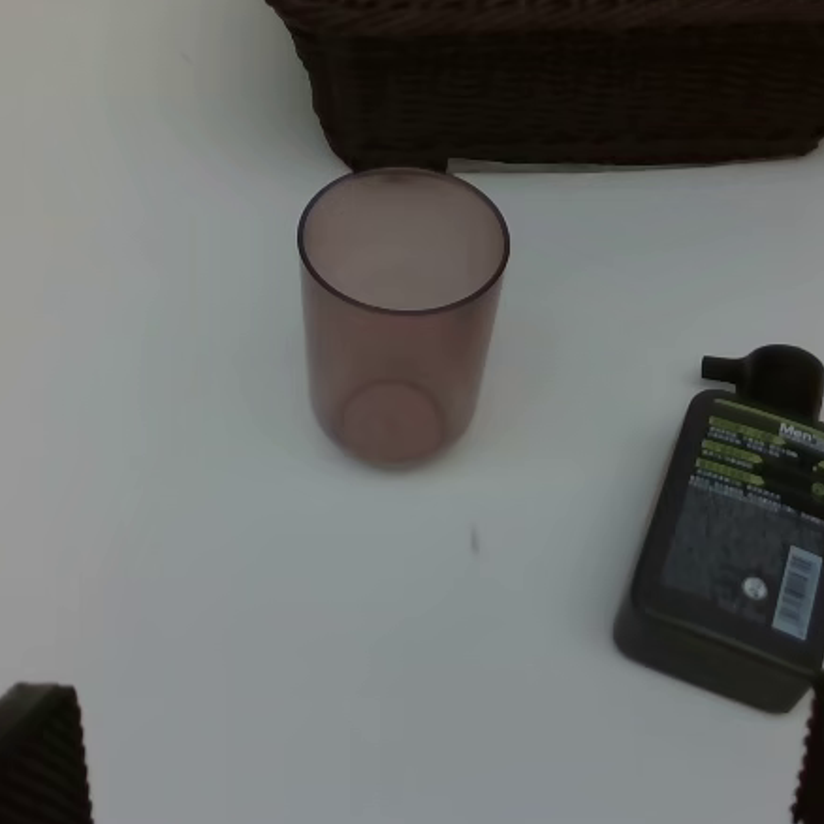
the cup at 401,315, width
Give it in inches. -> 2.5 in
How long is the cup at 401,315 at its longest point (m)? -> 0.111 m
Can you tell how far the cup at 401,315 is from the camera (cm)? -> 35.4 cm
